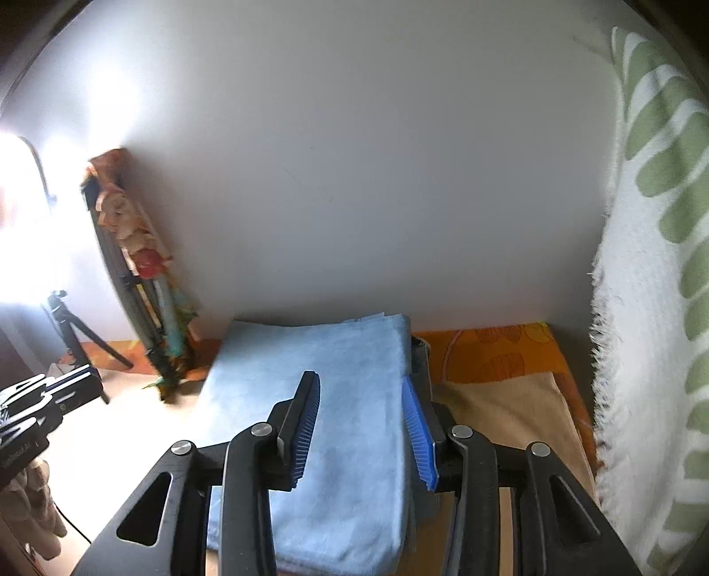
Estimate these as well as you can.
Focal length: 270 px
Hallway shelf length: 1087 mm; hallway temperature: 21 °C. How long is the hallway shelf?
1087 mm
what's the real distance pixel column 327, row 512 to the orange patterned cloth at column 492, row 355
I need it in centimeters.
About 25.9 cm
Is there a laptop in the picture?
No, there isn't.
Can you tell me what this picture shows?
A black gripper with blue pads on its fingers reaches toward a folded blue cloth lying on tan and orange fabric, with a plain pale wall behind, a colorful figure by a bright light on the left and a green and white fringed cloth on the right.
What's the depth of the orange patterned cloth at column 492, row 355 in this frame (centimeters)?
About 30.9 cm
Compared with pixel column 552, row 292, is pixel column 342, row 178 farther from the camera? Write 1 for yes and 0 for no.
0
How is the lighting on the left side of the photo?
It is very bright there, with a glaring light that washes out part of the scene.
